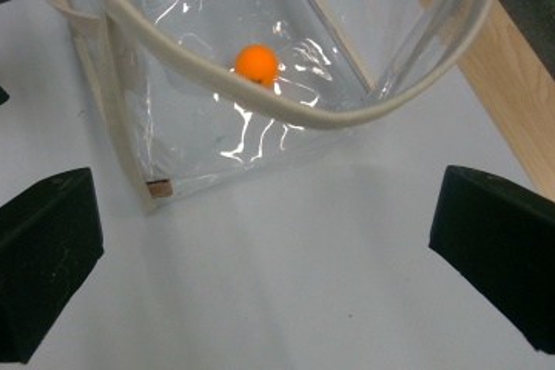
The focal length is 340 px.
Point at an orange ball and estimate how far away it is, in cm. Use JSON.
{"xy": [256, 62], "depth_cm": 30.3}
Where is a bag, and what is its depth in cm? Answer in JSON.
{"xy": [202, 125], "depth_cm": 32.0}
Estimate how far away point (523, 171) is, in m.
0.307
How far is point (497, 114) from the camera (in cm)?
33.5
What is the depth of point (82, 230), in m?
0.079
